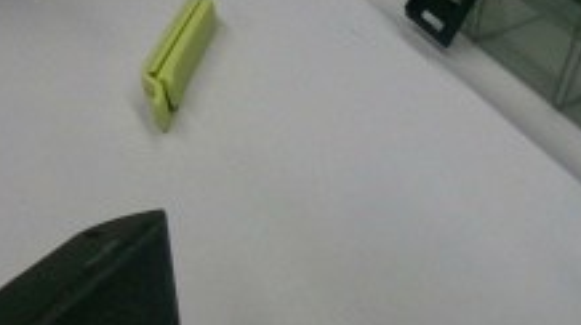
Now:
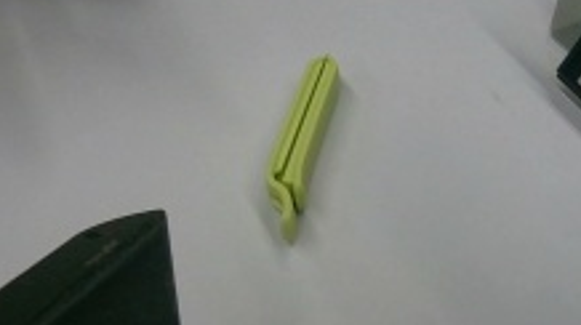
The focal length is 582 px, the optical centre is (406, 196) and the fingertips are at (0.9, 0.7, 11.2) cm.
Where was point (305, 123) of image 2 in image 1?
[181, 37]
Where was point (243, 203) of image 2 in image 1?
[123, 106]
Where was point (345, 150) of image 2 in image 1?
[218, 67]
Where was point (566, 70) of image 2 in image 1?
[411, 8]
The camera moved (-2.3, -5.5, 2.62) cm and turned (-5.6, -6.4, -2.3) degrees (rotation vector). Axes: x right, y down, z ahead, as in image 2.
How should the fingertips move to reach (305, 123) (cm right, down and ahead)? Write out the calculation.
In image 1: (181, 37)
Lens distortion: small
Corrected for the turn = (181, 37) rotated by (5.6, 6.4, 2.3) degrees = (255, -27)
Parallax in y = -27 - 123 = -150 px
Pixels from centre = -27 - 196 = -223 px
Depth = (focal length * move down - pixels from centre * move ahead) / parallax = (582 * (-5.5) - (-223) * 2.62) / (-150) = (-3201 - (-584.26)) / (-150) = -2616.74 / (-150) = 17.4 cm
Right of the camera = (x - centre x) * depth / focal length = (305 - 406) * 17.4 / 582 = -3.0 cm
Down from the camera = (y - centre y) * depth / focal length = (123 - 196) * 17.4 / 582 = -2.2 cm
Offset = (right, down, depth) - fingertips = (-3.0, -2.2, 17.4) - (0.9, 0.7, 11.2) = (-3.9, -2.9, 6.2) cm
Between the fingers? no
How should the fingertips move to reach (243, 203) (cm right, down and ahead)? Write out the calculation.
In image 1: (123, 106)
Lens distortion: small
Corrected for the turn = (123, 106) rotated by (5.6, 6.4, 2.3) degrees = (200, 42)
Parallax in y = 42 - 203 = -161 px
Pixels from centre = 42 - 196 = -154 px
Depth = (focal length * move down - pixels from centre * move ahead) / parallax = (582 * (-5.5) - (-154) * 2.62) / (-161) = (-3201 - (-403.48)) / (-161) = -2797.52 / (-161) = 17.4 cm
Right of the camera = (x - centre x) * depth / focal length = (243 - 406) * 17.4 / 582 = -4.9 cm
Down from the camera = (y - centre y) * depth / focal length = (203 - 196) * 17.4 / 582 = 0.2 cm
Offset = (right, down, depth) - fingertips = (-4.9, 0.2, 17.4) - (0.9, 0.7, 11.2) = (-5.8, -0.5, 6.2) cm
Between the fingers? no
